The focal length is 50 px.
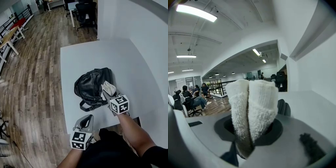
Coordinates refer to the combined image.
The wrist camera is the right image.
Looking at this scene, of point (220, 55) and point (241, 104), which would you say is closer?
point (241, 104)

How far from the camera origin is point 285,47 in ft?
3.407

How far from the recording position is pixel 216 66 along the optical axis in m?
2.861

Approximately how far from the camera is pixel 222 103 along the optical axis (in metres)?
2.151

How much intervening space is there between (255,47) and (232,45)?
1.183 meters

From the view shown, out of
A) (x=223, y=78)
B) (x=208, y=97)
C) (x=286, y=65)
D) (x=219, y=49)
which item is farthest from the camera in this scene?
(x=223, y=78)

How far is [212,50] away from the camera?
2.739 meters

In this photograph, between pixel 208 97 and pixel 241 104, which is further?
pixel 208 97

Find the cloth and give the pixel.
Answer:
(251, 105)

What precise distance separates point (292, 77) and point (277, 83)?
1.048 metres

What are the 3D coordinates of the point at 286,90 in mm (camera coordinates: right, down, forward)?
(1600, 307, 2036)

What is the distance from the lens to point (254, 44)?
1485 millimetres

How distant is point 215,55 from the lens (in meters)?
2.629

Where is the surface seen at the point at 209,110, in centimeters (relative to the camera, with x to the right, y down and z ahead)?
(-176.9, 109.1, 150.8)

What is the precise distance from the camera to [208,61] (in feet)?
10.420

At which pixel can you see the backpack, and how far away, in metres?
(284, 107), 0.167 metres

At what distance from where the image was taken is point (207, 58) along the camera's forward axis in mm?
3214

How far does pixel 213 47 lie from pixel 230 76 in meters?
3.388

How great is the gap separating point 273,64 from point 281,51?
4.453 meters
